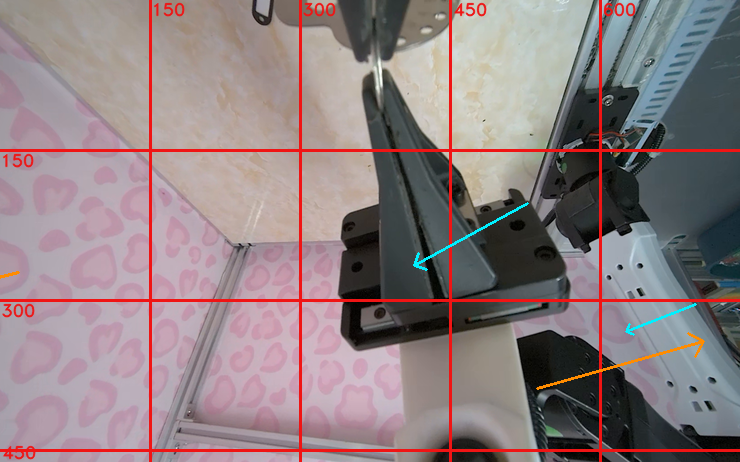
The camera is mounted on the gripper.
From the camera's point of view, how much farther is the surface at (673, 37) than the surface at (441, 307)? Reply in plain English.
The surface at (673, 37) is farther from the camera than the surface at (441, 307) by 0.190m.
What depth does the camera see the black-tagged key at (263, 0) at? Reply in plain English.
The black-tagged key at (263, 0) sits 0.328m from the camera.
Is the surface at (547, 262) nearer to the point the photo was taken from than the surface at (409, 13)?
No.
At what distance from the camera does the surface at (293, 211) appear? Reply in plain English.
By my estimate, the surface at (293, 211) is 0.664m from the camera.
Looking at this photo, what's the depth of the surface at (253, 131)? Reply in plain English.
Looking through the camera, the surface at (253, 131) is about 0.489m away.
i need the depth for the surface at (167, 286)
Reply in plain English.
The camera sees the surface at (167, 286) at a depth of 0.663m.
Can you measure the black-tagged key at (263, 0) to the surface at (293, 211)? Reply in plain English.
A straight line from the black-tagged key at (263, 0) to the surface at (293, 211) would be 0.394m long.
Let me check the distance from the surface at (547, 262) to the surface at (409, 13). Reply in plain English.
The segment joining the surface at (547, 262) and the surface at (409, 13) has a length of 0.098m.
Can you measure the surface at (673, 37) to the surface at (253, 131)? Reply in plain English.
The surface at (253, 131) lies at a distance from the surface at (673, 37) of about 0.553m.
